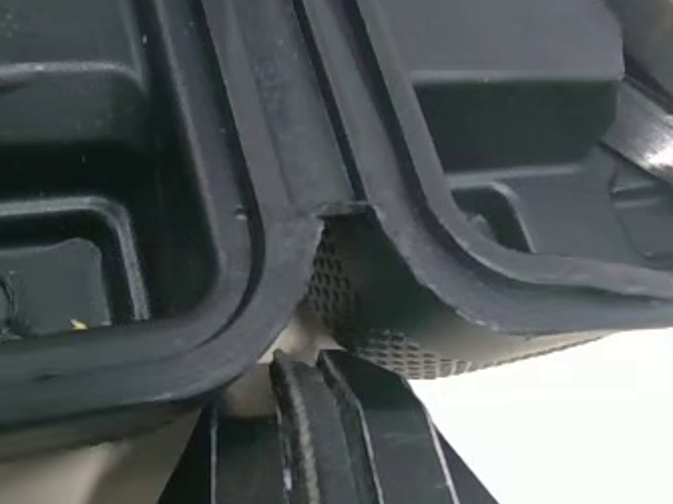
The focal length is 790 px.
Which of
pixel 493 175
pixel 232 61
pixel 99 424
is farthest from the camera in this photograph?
pixel 493 175

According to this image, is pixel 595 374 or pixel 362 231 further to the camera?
pixel 595 374

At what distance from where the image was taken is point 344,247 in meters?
0.09

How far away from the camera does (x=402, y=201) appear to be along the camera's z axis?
3.36 inches

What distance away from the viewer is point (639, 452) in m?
0.12

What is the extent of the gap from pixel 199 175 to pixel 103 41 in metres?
0.02

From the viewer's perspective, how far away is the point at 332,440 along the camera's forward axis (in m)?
0.07

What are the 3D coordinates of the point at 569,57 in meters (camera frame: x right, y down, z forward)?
(0.031, -0.026, 0.112)

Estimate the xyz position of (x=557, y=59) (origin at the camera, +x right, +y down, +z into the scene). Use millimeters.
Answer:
(29, -26, 111)

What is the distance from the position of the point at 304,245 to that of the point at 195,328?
0.052ft

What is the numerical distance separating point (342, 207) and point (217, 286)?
1.7 centimetres

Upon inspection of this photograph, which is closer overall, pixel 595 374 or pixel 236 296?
pixel 236 296

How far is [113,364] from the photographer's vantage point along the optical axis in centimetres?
6.5

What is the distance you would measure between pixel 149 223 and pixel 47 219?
1.3cm

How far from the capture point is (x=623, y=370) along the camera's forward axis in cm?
12.5

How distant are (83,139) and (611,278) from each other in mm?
59

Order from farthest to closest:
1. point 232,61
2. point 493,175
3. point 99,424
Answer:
1. point 493,175
2. point 232,61
3. point 99,424

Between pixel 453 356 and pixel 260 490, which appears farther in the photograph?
pixel 453 356

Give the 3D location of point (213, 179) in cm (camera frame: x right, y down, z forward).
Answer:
(-1.3, -0.7, 8.0)

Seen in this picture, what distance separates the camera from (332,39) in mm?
93

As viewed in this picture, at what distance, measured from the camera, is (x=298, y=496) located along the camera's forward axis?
6.7 cm

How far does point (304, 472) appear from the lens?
0.07 meters
